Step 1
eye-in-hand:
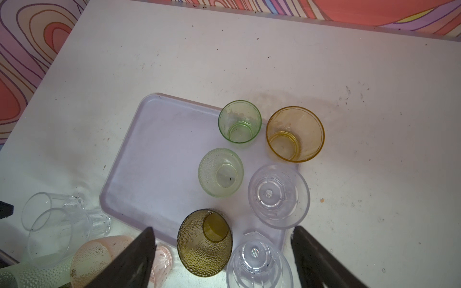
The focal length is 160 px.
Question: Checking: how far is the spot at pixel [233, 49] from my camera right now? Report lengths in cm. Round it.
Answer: 41

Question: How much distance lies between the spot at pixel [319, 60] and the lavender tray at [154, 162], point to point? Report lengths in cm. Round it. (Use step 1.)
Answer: 43

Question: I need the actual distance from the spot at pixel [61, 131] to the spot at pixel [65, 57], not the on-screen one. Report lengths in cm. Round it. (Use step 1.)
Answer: 23

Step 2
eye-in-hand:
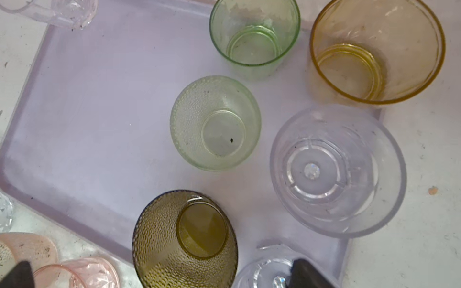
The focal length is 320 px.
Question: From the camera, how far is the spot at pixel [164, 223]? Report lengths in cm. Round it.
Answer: 30

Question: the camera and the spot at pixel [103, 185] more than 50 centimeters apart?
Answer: No

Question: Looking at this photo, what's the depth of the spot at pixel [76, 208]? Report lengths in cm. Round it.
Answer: 34

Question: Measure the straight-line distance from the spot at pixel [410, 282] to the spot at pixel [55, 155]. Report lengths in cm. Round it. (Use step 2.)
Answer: 36

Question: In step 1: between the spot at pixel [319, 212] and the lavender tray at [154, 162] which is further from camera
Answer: lavender tray at [154, 162]

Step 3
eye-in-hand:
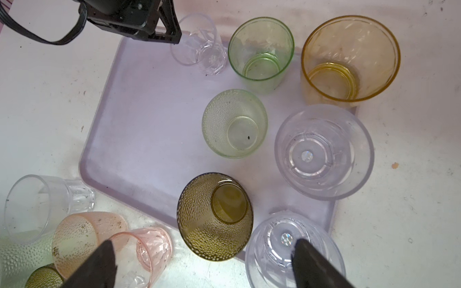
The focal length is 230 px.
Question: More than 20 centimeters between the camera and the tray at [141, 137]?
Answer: Yes

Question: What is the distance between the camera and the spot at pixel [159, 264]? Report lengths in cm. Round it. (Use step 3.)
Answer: 28

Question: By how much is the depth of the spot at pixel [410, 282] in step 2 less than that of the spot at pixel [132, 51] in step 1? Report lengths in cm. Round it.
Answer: 13

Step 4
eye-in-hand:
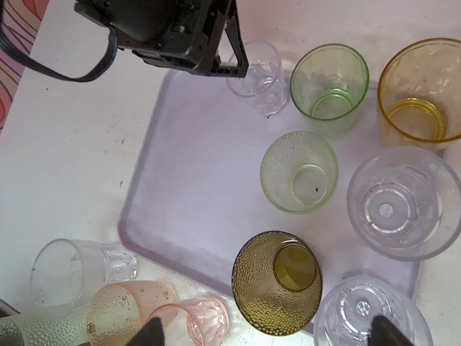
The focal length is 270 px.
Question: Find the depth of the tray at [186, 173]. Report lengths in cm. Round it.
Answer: 38

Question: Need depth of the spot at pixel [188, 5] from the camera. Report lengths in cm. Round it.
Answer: 19

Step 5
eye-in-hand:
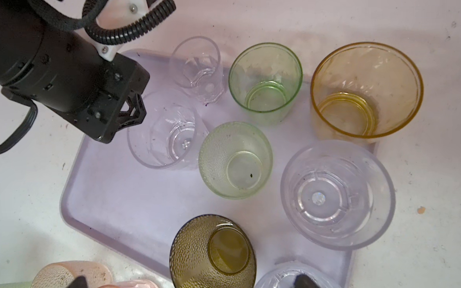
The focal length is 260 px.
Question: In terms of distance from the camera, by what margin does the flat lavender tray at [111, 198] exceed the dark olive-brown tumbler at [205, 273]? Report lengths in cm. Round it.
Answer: 7

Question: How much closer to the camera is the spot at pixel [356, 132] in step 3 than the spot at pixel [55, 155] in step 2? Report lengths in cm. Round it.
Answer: 12

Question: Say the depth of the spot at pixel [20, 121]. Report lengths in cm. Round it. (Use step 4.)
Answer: 57

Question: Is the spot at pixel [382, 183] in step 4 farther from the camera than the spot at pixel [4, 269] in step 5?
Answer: No

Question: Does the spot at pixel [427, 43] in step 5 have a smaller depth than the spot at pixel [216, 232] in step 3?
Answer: No

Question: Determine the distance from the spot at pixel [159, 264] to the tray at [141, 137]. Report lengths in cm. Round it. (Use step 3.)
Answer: 17

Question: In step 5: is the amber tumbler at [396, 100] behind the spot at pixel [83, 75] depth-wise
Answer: Yes

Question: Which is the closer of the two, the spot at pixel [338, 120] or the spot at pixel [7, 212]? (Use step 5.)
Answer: spot at pixel [338, 120]

